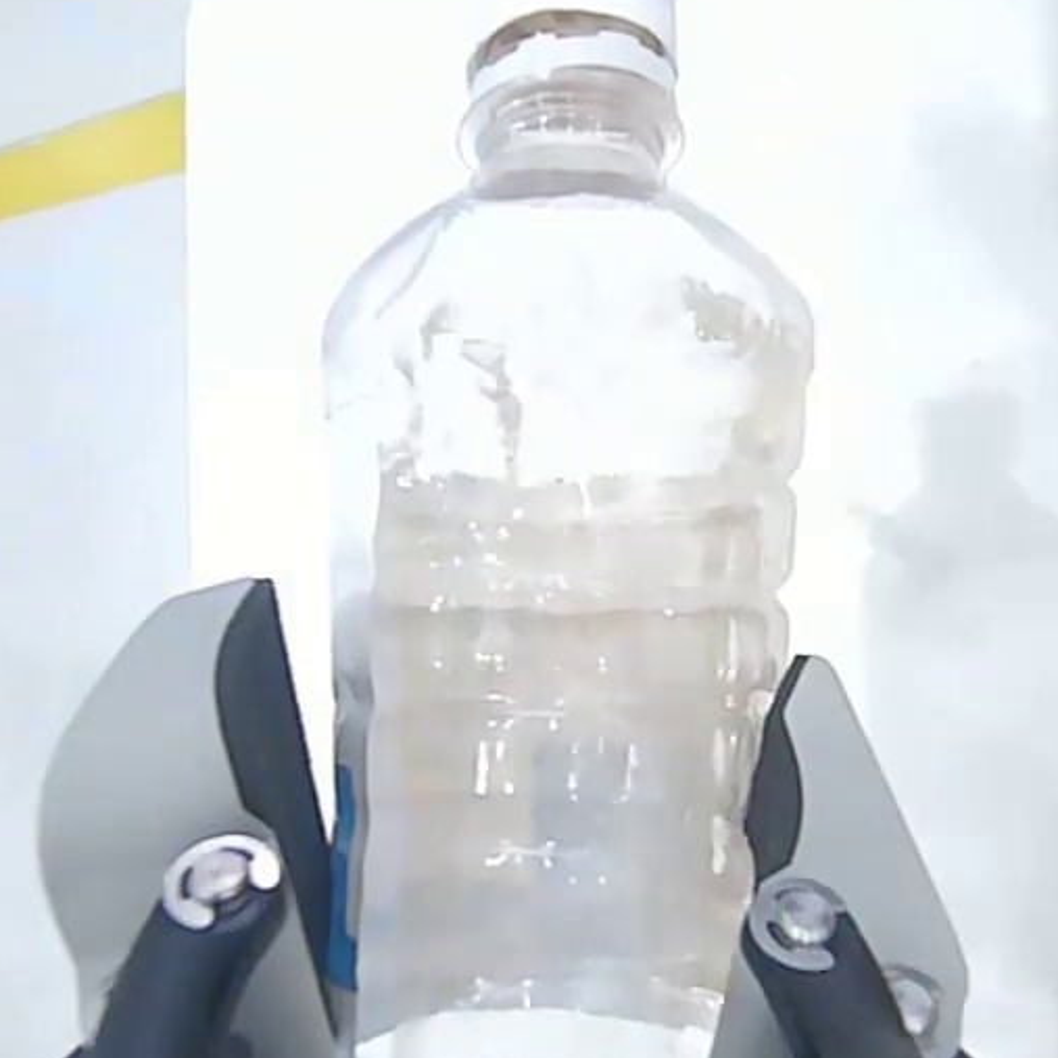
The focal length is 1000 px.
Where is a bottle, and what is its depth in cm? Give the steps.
Position in the image: (568, 374)
Edge pixels: (334, 632), (783, 632)
Apparent size = 783 − 334 = 449 px
True size ≈ 5.3 cm
Distance from the camera = focal length × true size / apparent size = 1000 × 5.3 / 449 = 11.8 cm
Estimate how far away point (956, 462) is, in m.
0.336
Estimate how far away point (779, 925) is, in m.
0.095
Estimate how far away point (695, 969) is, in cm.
12.0
